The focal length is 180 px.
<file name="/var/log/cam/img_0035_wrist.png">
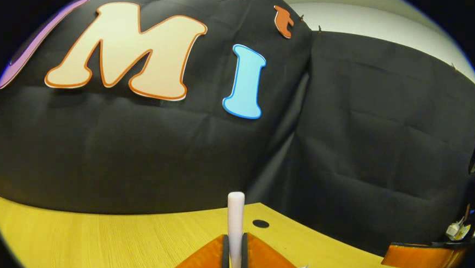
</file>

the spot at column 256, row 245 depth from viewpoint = 102mm
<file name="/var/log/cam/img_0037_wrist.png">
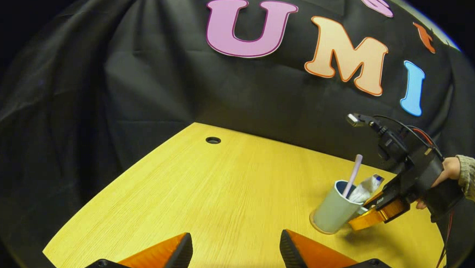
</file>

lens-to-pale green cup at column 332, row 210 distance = 253mm
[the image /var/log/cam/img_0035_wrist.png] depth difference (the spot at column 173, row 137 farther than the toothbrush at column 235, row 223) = 312mm
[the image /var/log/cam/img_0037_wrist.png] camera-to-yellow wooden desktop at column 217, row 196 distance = 332mm
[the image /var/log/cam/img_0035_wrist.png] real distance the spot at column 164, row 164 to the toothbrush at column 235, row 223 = 354mm
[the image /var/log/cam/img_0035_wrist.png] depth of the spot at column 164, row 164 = 411mm
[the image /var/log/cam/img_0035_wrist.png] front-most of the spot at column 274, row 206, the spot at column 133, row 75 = the spot at column 133, row 75
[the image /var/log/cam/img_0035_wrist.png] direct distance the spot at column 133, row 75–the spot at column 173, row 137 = 202mm
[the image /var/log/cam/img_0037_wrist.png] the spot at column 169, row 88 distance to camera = 609mm
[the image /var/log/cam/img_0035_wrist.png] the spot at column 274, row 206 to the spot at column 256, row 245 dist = 718mm
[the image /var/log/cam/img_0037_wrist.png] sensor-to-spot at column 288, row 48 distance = 500mm
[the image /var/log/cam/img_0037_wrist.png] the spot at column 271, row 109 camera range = 609mm
